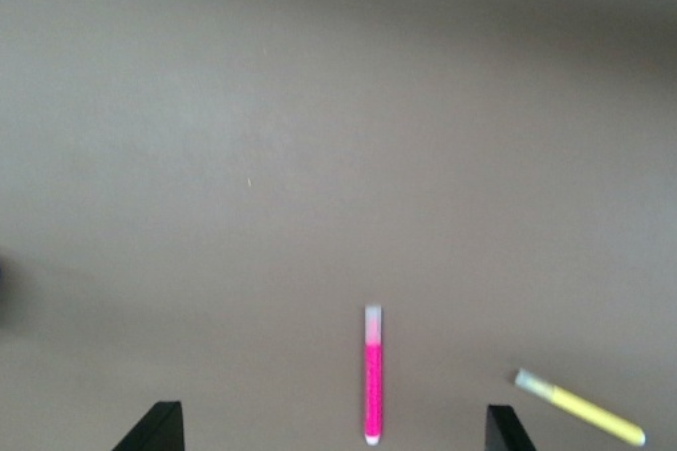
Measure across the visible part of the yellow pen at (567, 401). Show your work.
Actual size ≈ 13.4 cm
Endpoints: (516, 376), (644, 440)
Apparent size = sqrt((644 - 516)^2 + (440 - 376)^2) = 143 px
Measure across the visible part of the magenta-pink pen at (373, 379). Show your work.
Actual size ≈ 13.5 cm
Endpoints: (373, 305), (373, 445)
Apparent size = 445 - 305 = 140 px
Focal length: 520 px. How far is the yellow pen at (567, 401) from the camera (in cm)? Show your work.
Distance from the camera = focal length * actual size / apparent size = 520 * 13.4 / 143 = 48.7 cm
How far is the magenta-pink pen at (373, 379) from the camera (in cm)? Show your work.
Distance from the camera = focal length * actual size / apparent size = 520 * 13.5 / 140 = 50.1 cm
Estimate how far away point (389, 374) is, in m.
0.504
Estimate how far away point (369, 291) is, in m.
0.504
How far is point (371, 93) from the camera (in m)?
0.502
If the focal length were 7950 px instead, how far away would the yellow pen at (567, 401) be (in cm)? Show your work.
Distance from the camera = focal length * actual size / apparent size = 7950 * 13.4 / 143 = 745.0 cm
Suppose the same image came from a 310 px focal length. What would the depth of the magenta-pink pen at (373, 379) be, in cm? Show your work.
Distance from the camera = focal length * actual size / apparent size = 310 * 13.5 / 140 = 29.9 cm
